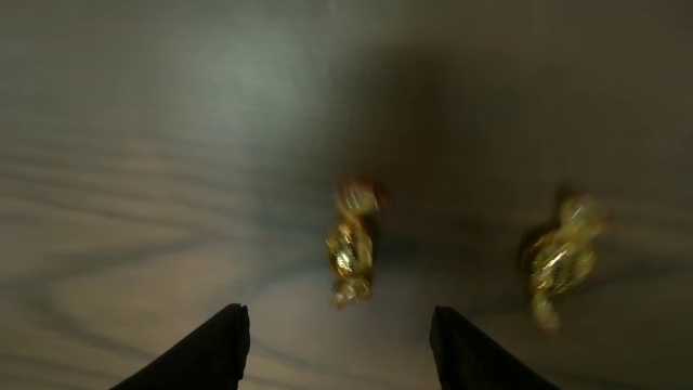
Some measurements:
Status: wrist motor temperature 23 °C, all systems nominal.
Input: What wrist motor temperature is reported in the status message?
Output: The reported wrist motor temperature is 23 °C.
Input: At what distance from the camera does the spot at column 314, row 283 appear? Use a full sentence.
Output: The distance between the camera and the spot at column 314, row 283 comes out to 16.2 centimetres.
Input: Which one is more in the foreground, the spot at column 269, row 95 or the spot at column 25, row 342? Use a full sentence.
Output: Of the spot at column 25, row 342 and the spot at column 269, row 95, the one nearer the lens is the spot at column 269, row 95.
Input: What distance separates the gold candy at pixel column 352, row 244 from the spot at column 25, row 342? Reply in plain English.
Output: Straight-line distance, the gold candy at pixel column 352, row 244 to the spot at column 25, row 342: 17.8 centimetres.
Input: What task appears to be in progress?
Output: The gripper appears to be approaching a wrapped candy to pick it up.
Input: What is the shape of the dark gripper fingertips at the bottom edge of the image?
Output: Angular and wedge-like
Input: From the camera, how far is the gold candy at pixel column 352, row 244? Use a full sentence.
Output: The camera sees the gold candy at pixel column 352, row 244 at a depth of 14.7 centimetres.
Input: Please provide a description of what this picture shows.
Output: The picture shows a dim, slightly blurred view of two gold-wrapped candies lying on a wood-grained surface, with two dark gripper fingers visible at the bottom edge.
